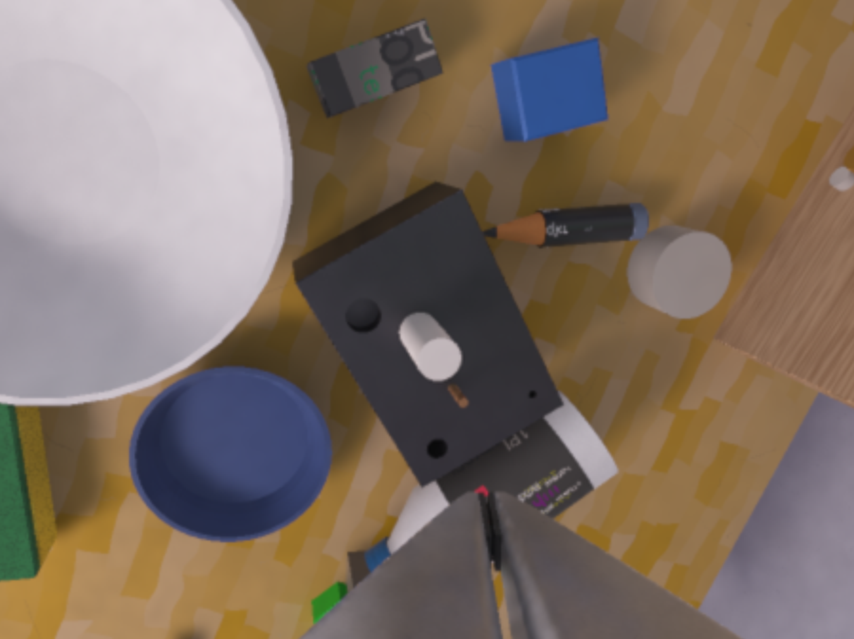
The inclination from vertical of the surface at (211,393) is 90°.
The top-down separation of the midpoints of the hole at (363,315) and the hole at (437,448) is 0.074 metres.
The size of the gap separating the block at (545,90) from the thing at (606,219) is 0.035 metres.
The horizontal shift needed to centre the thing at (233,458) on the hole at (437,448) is 0.093 metres.
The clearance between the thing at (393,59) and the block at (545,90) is 0.028 metres.
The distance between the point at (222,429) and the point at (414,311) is 0.118 metres.
